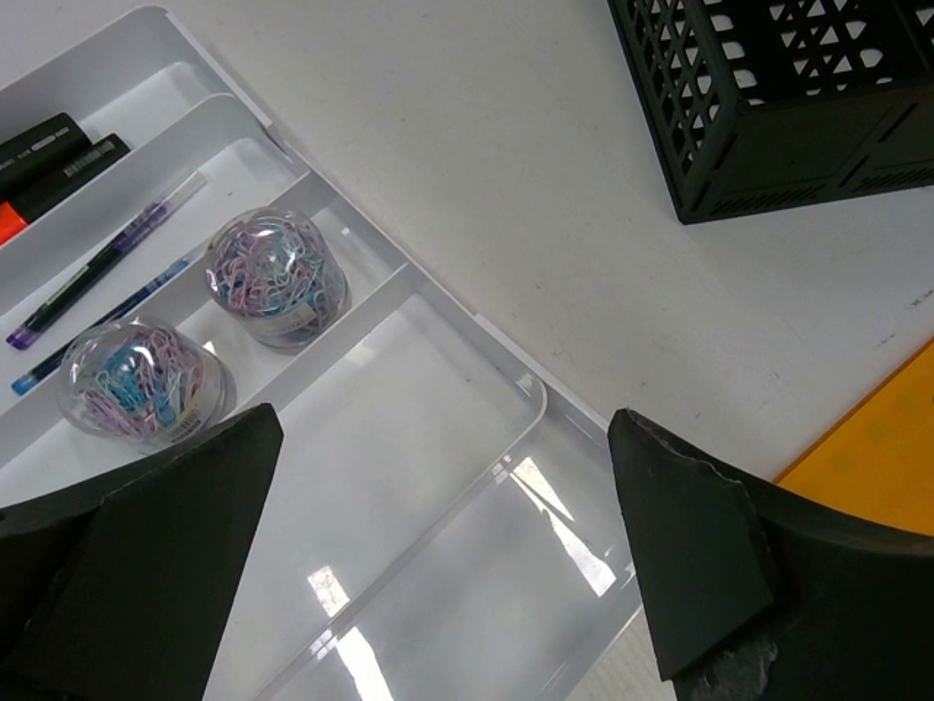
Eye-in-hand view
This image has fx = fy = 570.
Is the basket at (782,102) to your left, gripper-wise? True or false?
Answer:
false
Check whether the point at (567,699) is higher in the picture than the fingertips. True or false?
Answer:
false
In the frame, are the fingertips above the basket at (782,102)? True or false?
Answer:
false
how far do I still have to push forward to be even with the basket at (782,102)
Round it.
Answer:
approximately 16 cm
